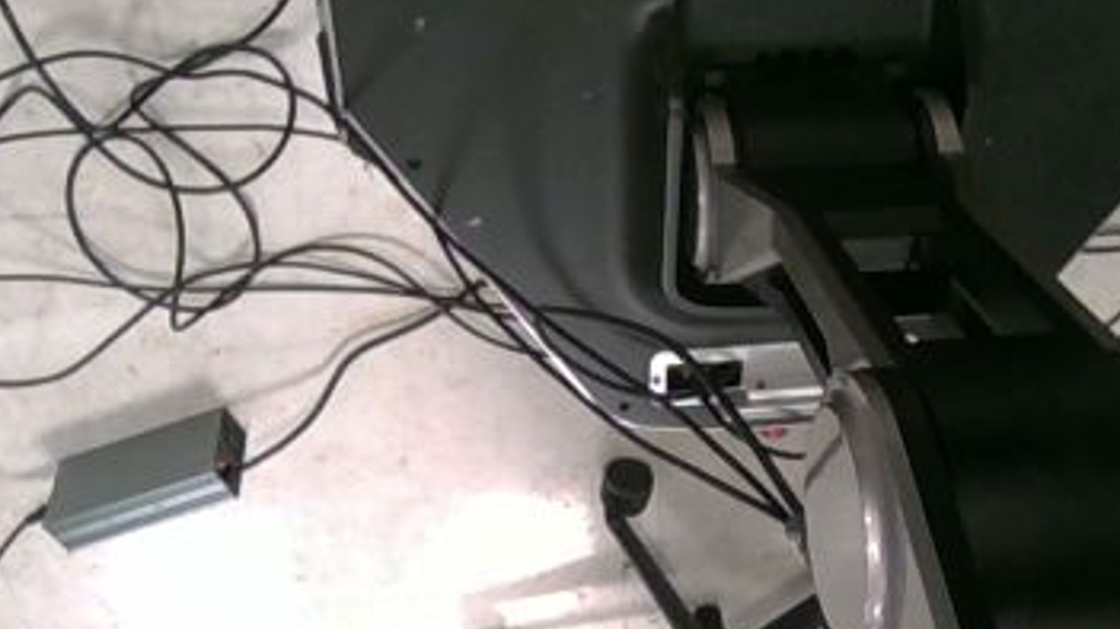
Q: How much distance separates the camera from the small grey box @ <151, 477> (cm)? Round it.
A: 131
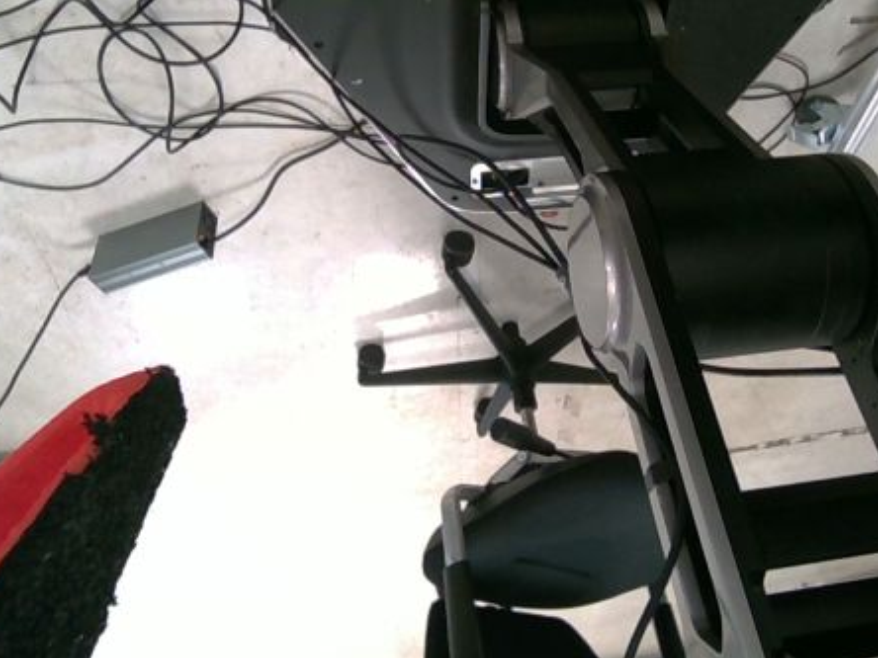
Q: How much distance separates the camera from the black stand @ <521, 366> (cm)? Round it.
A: 159
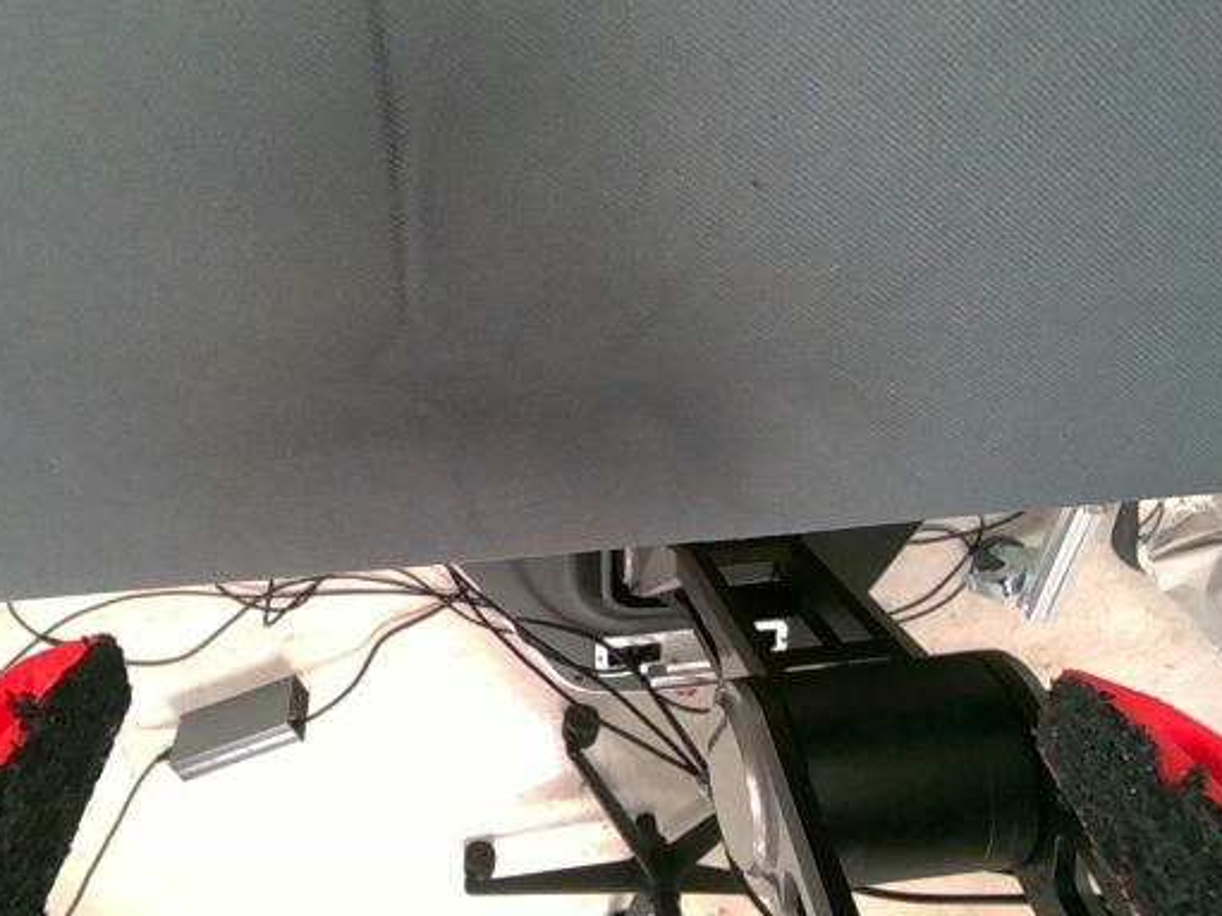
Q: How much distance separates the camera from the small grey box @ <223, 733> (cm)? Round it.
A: 140
